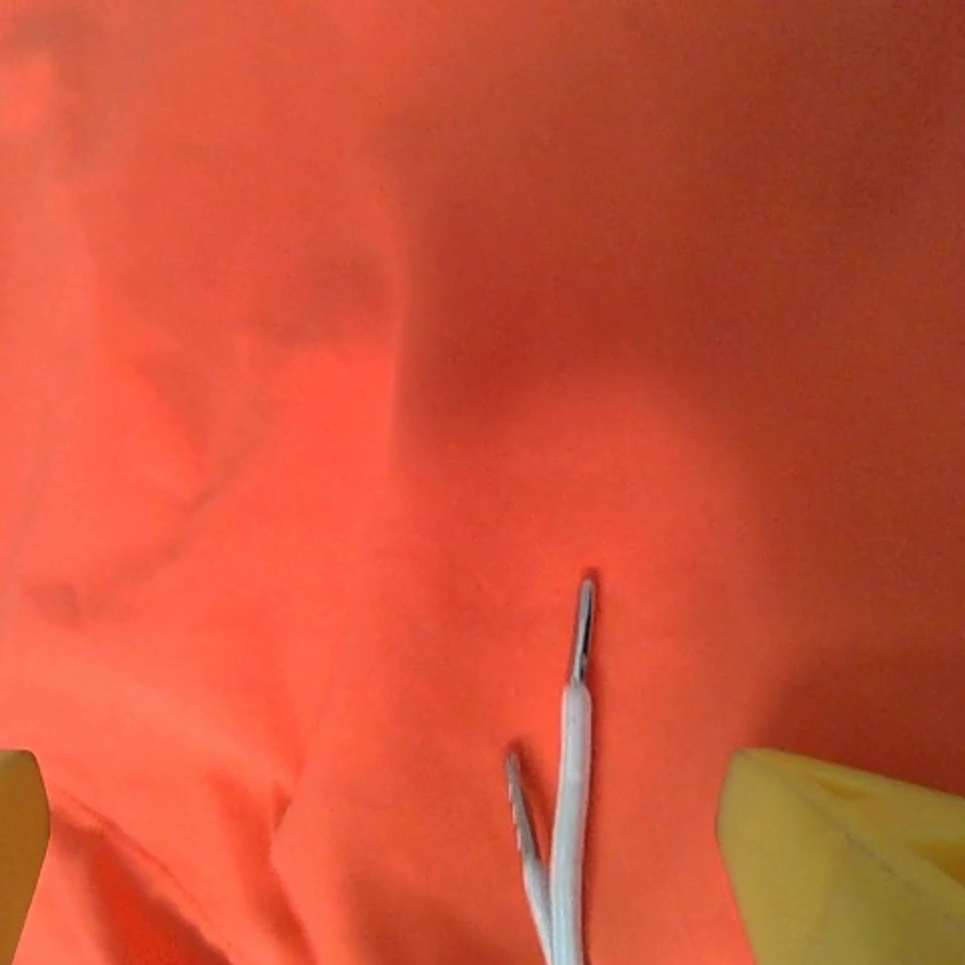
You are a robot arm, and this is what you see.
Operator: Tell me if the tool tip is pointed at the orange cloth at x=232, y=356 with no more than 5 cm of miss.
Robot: yes
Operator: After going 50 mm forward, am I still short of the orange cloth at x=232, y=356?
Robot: yes
